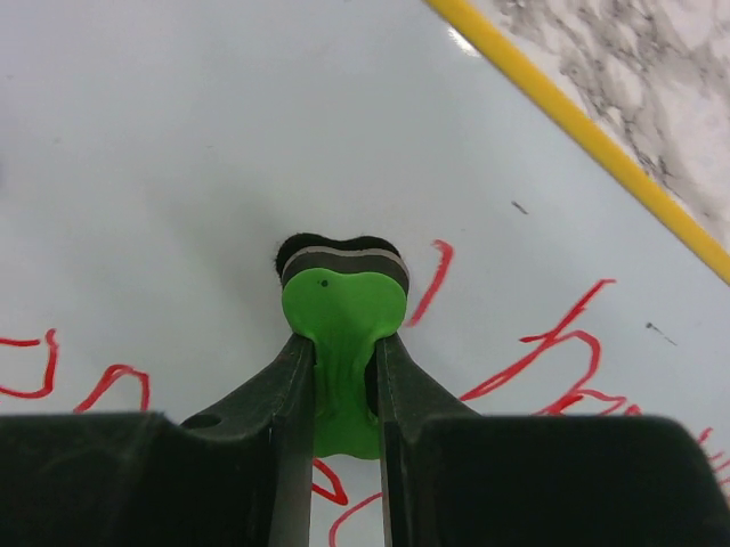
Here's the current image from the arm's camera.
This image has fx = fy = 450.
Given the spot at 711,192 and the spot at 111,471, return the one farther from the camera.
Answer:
spot at 711,192
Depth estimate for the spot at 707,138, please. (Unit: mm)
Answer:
335
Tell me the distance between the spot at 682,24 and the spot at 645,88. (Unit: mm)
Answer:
63
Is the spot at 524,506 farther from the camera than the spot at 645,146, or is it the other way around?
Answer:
spot at 645,146
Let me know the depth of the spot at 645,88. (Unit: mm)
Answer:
332
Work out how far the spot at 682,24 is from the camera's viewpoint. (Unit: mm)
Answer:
341
